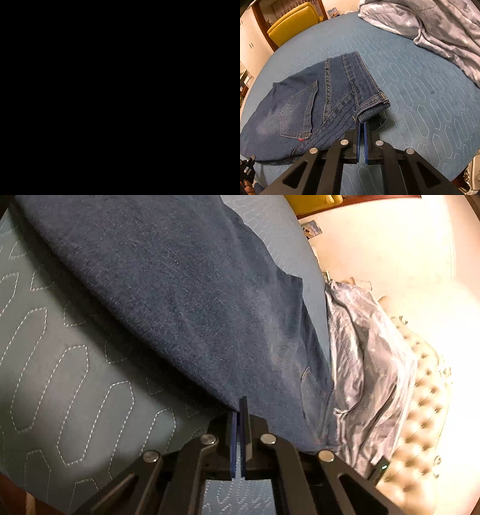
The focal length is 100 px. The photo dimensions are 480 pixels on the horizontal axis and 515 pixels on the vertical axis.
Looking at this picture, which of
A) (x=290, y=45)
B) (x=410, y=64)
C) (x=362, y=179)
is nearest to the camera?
(x=362, y=179)

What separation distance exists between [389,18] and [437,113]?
422 mm

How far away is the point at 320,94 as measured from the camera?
20.5 cm

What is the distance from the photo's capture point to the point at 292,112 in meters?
0.199

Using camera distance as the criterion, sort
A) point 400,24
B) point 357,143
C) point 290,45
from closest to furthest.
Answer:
point 357,143, point 400,24, point 290,45

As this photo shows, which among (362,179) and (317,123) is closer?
(362,179)

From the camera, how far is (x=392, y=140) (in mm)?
152

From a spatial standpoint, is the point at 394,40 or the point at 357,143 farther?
the point at 394,40

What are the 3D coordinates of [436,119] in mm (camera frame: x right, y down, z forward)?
(148, 43, 146)

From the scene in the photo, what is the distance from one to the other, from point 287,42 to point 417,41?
1648 millimetres

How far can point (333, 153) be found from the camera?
63mm

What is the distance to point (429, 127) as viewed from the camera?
144mm

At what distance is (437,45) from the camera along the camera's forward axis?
8.61 inches

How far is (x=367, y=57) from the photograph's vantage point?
28.7cm

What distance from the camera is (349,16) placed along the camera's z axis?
2.730ft

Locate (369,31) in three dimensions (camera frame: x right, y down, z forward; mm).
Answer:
(45, -329, 412)

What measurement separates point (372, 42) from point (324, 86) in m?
0.257

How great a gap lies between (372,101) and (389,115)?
56 mm

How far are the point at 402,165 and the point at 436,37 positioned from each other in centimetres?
36.9

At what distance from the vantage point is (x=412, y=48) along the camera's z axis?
273mm

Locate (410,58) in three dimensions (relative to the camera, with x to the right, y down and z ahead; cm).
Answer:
(14.8, -11.8, 24.9)

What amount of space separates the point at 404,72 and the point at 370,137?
19.8 cm

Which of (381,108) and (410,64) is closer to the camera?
(381,108)
